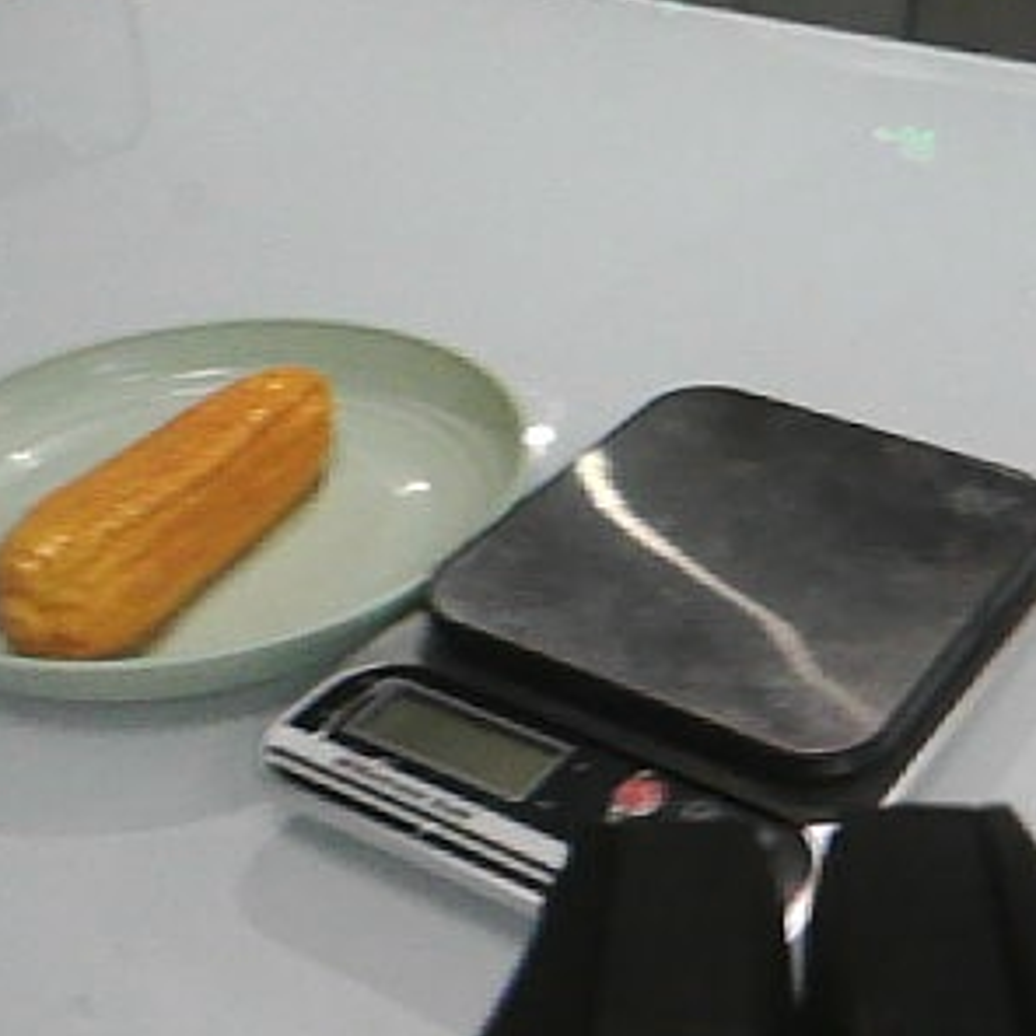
Q: Moving the plate at (428, 442) toward the scale at (733, 621): is that a move to the left or to the right in this view?
Options: left | right
A: right
Q: To end up at the scale at (733, 621), should the corn be nudged left or right?
Options: left | right
A: right
Q: Quick check: is the corn too wide for fingers that open to 0.9 inches?
Options: No | Yes
A: Yes
Q: In the image, should the plate at (428, 442) move up or down to reach the scale at (733, 621)?
Options: down | up
A: down
